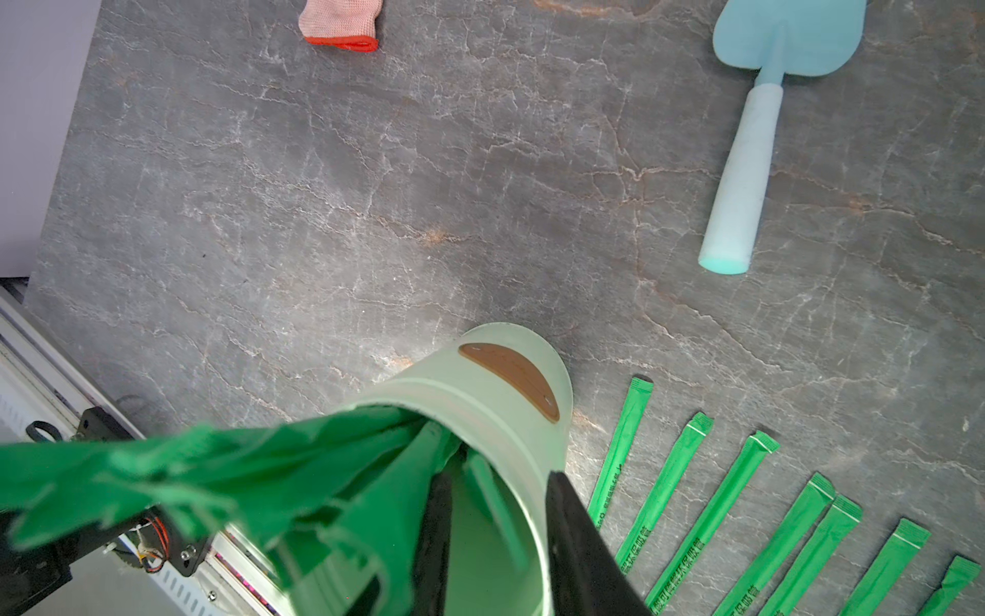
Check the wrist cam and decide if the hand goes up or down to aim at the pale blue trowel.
Up
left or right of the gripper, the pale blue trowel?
Right
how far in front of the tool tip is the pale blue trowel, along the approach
18 cm
